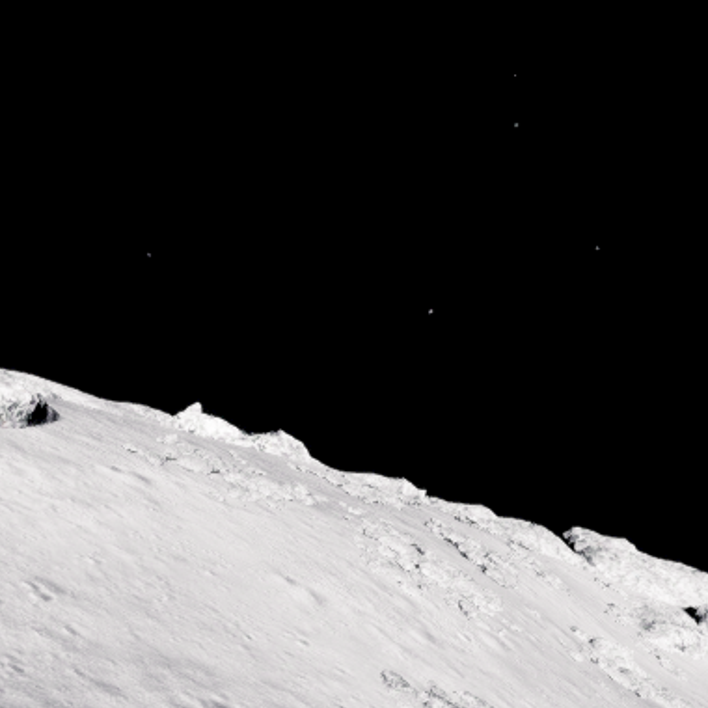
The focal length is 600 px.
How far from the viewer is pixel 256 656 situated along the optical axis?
1443cm

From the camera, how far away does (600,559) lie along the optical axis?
66306 mm

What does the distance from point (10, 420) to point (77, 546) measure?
383 inches

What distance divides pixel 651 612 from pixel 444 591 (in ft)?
131

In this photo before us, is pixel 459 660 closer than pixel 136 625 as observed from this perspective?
No

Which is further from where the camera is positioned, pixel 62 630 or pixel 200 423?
pixel 200 423

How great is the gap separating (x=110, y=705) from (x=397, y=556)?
19.2 metres

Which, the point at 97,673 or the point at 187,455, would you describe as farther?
the point at 187,455

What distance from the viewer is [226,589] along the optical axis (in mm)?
17478

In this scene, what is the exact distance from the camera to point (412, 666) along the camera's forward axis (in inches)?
701

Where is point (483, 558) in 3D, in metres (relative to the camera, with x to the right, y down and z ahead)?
(8.10, 12.92, 35.03)

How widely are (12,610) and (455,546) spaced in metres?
28.7

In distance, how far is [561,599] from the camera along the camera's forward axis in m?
40.4

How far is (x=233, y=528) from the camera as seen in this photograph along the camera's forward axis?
75.0ft

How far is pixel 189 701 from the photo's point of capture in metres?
11.3

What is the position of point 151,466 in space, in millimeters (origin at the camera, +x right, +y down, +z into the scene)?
(-8651, 5158, 26079)

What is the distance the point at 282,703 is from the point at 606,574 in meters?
61.3

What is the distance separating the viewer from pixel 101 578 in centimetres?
1517

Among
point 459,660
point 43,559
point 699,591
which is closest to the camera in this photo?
point 43,559

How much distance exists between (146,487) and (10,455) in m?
4.63

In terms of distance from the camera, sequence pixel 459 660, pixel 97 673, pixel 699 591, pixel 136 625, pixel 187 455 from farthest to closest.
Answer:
pixel 699 591
pixel 187 455
pixel 459 660
pixel 136 625
pixel 97 673

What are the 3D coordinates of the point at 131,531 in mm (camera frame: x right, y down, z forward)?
(-7034, 5853, 18932)

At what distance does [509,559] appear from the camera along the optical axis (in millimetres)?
41164
